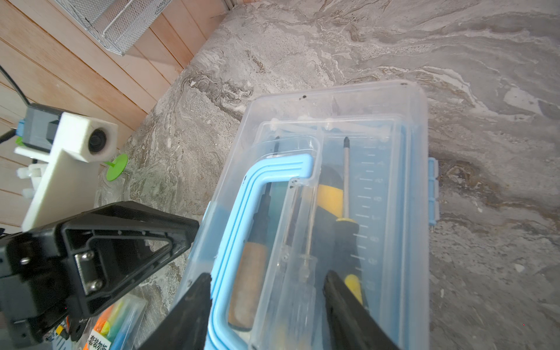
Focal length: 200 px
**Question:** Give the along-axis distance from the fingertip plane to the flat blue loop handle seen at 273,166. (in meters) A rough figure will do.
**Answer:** 0.07 meters

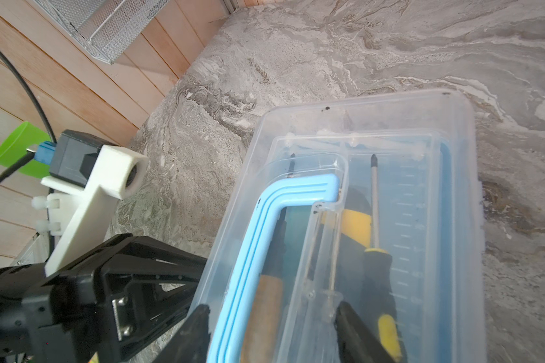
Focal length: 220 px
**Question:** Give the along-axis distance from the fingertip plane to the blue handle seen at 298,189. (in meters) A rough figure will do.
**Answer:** 0.07 meters

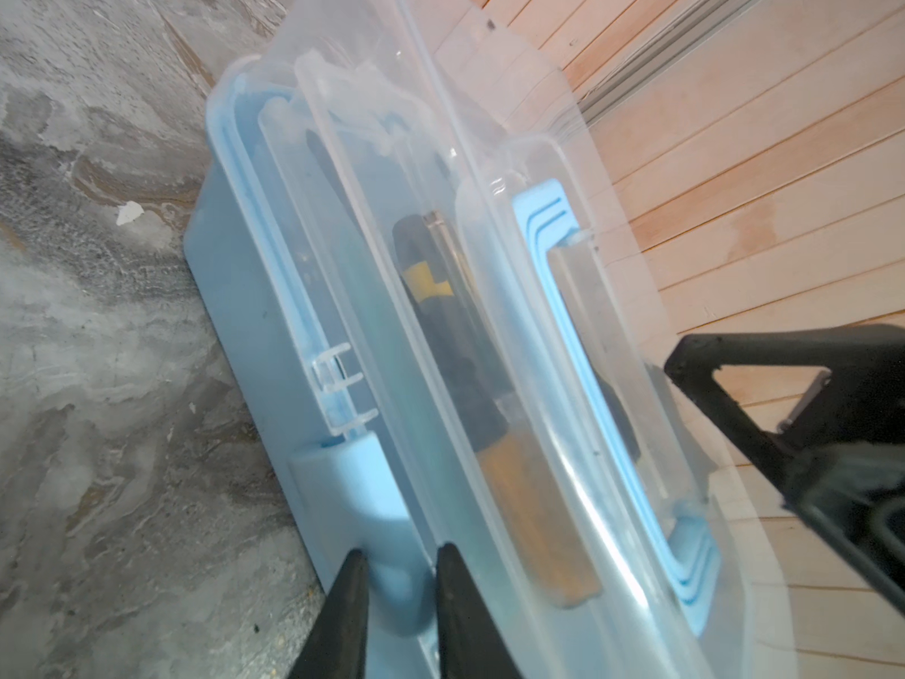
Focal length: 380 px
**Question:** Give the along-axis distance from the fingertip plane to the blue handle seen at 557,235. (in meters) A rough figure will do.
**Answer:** 0.05 meters

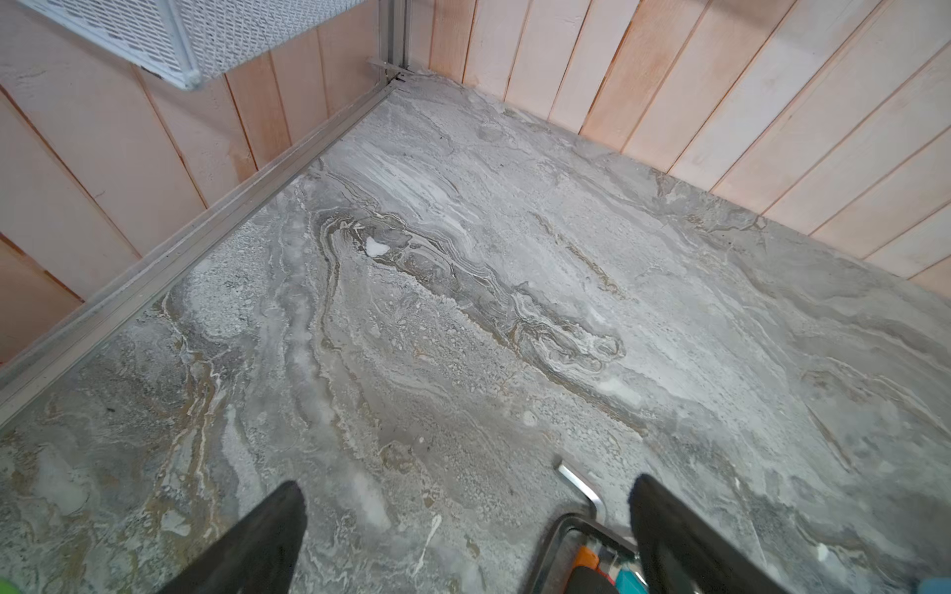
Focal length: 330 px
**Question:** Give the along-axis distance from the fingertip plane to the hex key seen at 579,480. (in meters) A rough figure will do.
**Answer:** 0.09 meters

